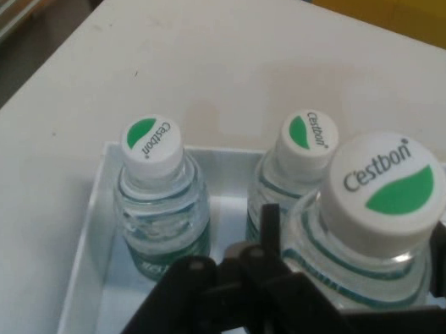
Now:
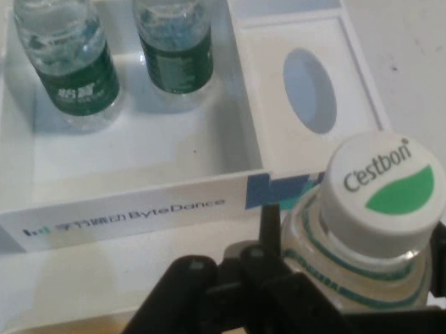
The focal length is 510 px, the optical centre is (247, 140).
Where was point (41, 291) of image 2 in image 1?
out of view
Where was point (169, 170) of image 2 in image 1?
out of view
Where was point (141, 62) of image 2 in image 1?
[242, 211]
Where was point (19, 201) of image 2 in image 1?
out of view
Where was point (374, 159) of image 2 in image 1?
moved
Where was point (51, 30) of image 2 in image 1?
[153, 215]
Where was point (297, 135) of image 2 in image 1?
out of view
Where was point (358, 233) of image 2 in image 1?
moved
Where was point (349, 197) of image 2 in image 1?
moved
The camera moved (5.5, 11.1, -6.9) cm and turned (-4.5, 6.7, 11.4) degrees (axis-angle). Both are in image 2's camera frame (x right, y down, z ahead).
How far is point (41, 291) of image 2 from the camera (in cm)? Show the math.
Same point in image 1: out of view, so can't triangulate
Depth ≈ 39.9 cm
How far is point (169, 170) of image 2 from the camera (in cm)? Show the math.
Same point in image 1: out of view, so can't triangulate
Depth ≈ 45.7 cm
